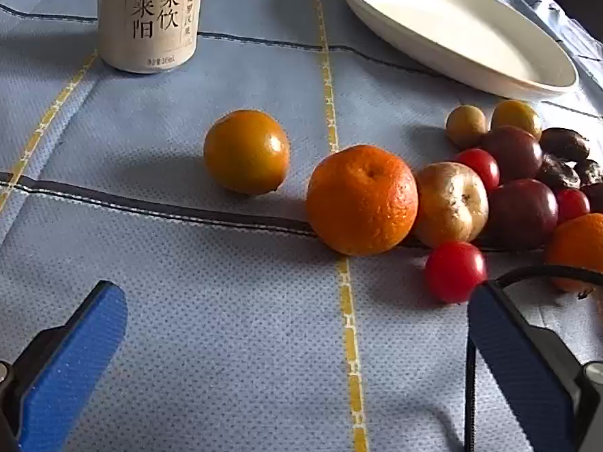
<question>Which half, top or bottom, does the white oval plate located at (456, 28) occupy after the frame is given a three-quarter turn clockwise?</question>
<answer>top</answer>
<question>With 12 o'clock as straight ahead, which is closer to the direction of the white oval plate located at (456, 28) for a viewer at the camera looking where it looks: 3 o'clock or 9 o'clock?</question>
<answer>3 o'clock</answer>
